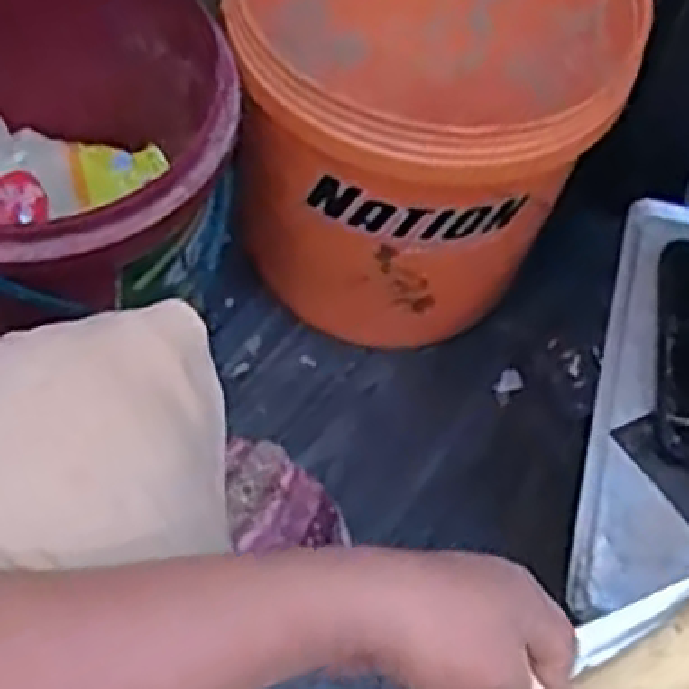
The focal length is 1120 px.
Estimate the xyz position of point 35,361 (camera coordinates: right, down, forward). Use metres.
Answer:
(-0.125, 0.007, 0.448)

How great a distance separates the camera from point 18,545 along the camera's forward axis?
16.15 inches

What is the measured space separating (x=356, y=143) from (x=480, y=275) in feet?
0.702

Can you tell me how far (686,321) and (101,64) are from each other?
49.8cm

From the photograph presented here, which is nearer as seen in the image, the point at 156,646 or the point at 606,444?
the point at 156,646

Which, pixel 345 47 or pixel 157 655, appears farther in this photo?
pixel 345 47

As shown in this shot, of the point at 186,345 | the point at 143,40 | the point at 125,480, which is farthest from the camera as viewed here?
the point at 143,40

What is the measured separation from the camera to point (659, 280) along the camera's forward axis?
77.5 centimetres

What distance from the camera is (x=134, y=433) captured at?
437mm

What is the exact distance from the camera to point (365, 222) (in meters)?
0.820

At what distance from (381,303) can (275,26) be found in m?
0.259

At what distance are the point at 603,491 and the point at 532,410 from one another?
0.257 metres

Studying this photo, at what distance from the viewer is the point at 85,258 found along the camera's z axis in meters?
0.694

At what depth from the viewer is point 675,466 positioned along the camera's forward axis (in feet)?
2.346

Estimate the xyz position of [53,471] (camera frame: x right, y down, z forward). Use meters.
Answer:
(-0.109, 0.048, 0.416)

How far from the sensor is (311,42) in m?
0.978

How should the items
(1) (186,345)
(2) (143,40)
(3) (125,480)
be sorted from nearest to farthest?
(3) (125,480)
(1) (186,345)
(2) (143,40)

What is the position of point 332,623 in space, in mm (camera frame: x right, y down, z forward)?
(-4, 100, 406)

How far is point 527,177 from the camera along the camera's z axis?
0.772 meters

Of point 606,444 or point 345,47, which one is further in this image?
point 345,47

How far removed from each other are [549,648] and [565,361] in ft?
1.663

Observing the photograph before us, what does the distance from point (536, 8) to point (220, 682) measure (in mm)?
664

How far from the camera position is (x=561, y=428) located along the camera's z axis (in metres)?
0.950
